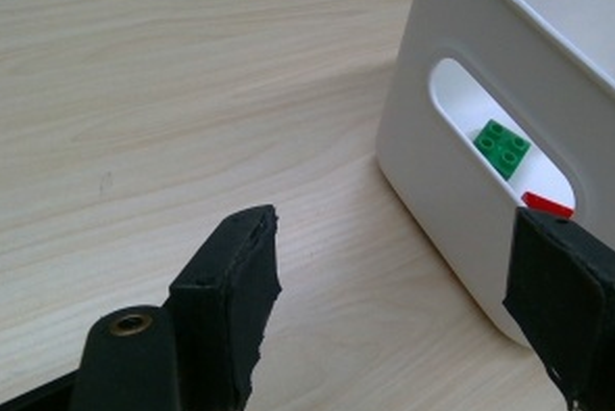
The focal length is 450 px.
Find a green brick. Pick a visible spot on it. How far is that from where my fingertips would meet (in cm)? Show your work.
Where the fingertips would meet: pixel (394, 249), depth ≈ 11.4 cm
Green brick: pixel (501, 147), depth ≈ 29.3 cm
Ahead = object depth - fingertip depth = 29.3 - 11.4 = 17.9 cm
Right of the fingertips ≈ 8.5 cm
Down from the fingertips ≈ -5.4 cm
Straight-line distance = √(ahead² + right² + down²) = √(17.9² + 8.5² + (-5.4)²) = 20.5 cm
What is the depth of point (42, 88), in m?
0.28
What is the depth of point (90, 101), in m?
0.28
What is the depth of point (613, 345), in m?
0.07
